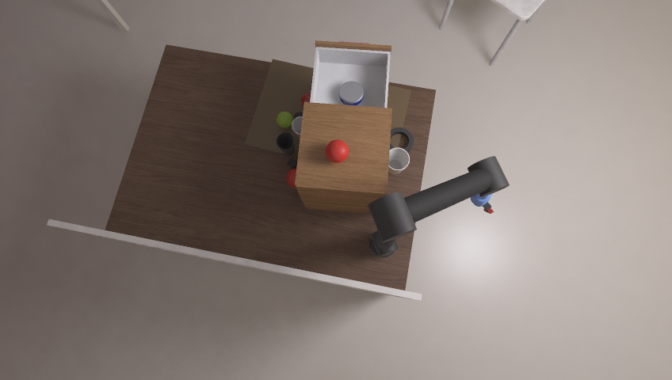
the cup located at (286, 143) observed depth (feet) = 5.5
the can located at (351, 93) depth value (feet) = 4.7
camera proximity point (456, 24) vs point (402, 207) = point (402, 207)
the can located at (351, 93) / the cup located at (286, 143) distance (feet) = 1.3
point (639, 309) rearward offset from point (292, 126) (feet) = 1.6
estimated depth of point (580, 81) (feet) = 7.9
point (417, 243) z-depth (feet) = 7.3
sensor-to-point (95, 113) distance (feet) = 8.0
